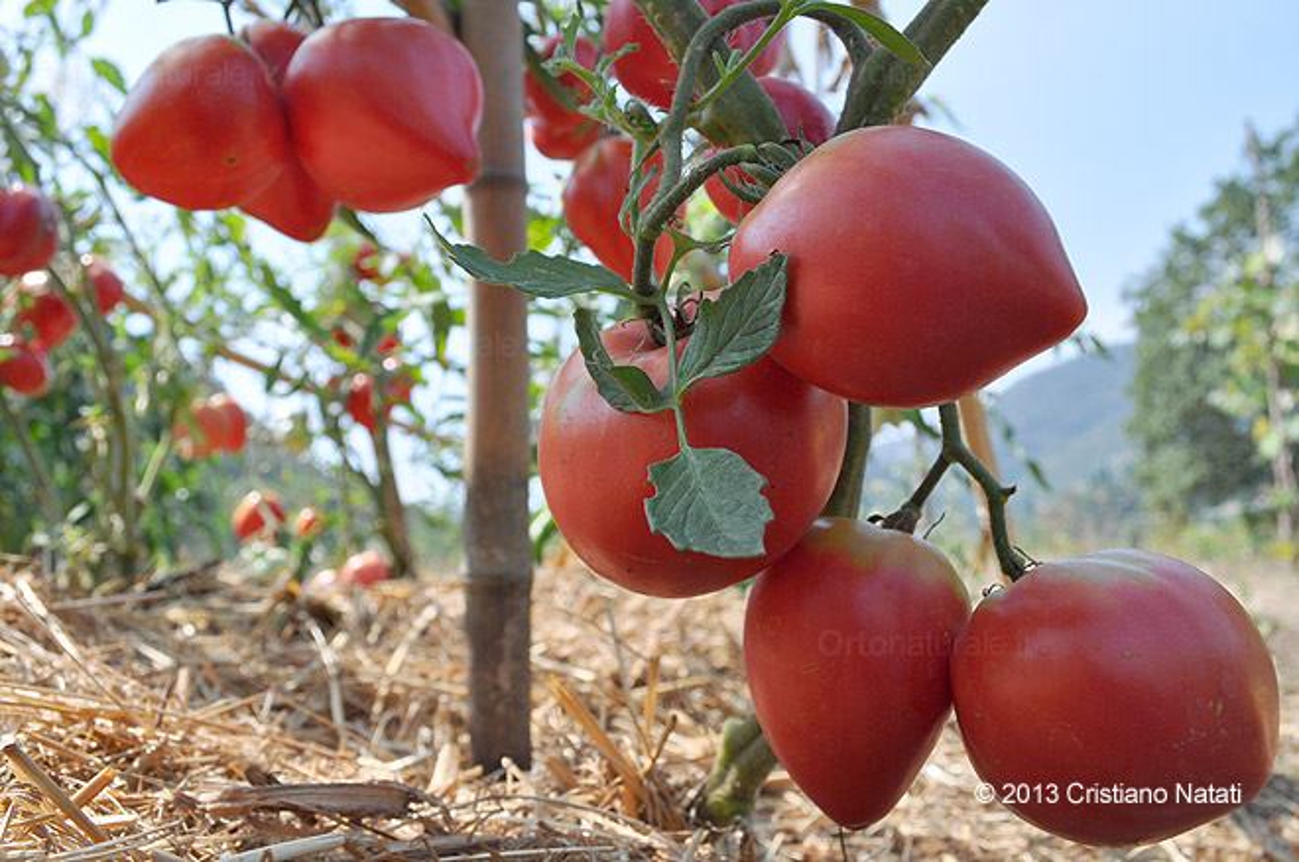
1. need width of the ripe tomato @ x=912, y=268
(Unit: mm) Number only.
72
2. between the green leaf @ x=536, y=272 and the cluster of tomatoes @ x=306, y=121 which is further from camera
cluster of tomatoes
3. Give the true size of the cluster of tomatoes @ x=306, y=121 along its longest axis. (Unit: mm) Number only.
148
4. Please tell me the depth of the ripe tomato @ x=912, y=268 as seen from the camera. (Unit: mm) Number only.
385
